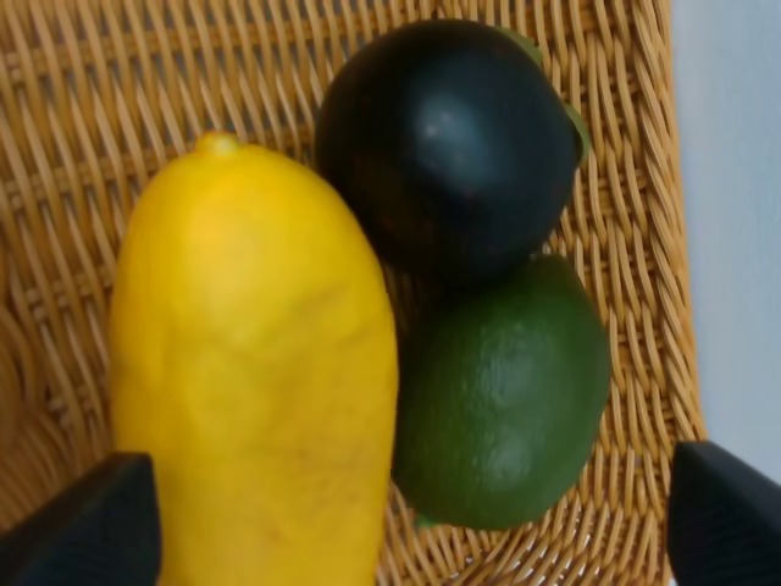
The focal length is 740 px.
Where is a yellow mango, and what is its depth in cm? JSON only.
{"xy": [250, 366], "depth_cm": 13.1}
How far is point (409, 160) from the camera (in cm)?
14.7
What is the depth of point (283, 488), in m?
0.139
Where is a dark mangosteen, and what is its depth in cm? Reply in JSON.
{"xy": [446, 134], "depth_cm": 14.6}
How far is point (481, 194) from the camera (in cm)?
15.0
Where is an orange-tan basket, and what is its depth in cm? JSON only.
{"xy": [98, 98], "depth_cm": 16.4}
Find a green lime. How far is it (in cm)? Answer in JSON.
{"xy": [503, 391], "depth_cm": 17.6}
